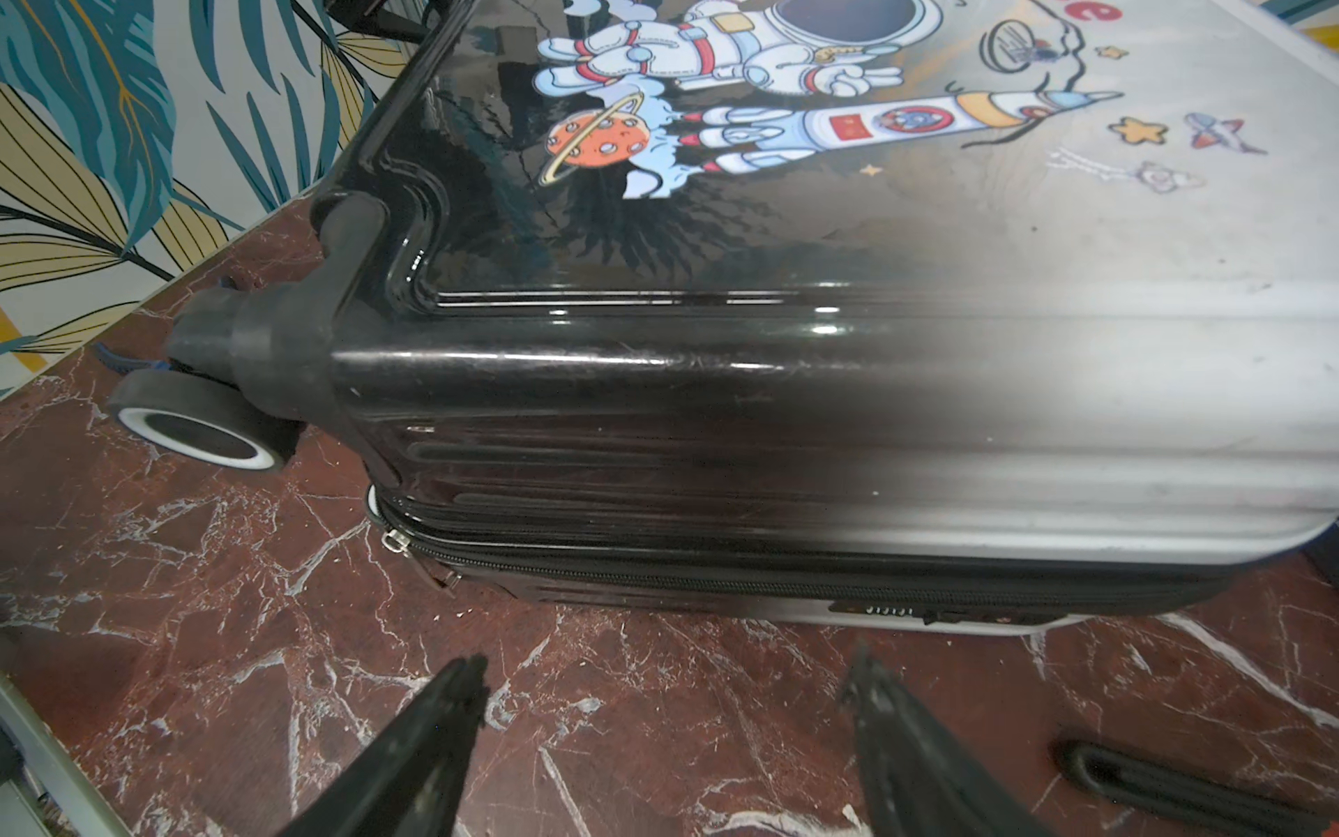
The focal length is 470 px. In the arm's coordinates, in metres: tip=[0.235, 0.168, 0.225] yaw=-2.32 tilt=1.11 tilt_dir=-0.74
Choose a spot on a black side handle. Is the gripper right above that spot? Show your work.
Black side handle: at (1137, 782)
Where the gripper would land: (673, 753)
Offset right in the image ≈ 0.237 m
Offset up in the image ≈ -0.012 m
Image right, in the arm's axes = (cos(yaw), sin(yaw)) = (cos(-2.32), sin(-2.32)) = (-0.681, -0.732)
Image up, in the arm's axes = (-sin(yaw), cos(yaw)) = (0.732, -0.681)
Move = offset right · image right + offset up · image up = 0.237 · (-0.681, -0.732) + (-0.012) · (0.732, -0.681) = (-0.170, -0.165) m
Target = tip + move = (0.235, 0.168) + (-0.170, -0.165) = (0.065, 0.003) m
Distance to move = √((-0.170)² + (-0.165)²) = 0.237 m
Lined up (within 0.02 m)? 0.237 ≥ 0.02, so no
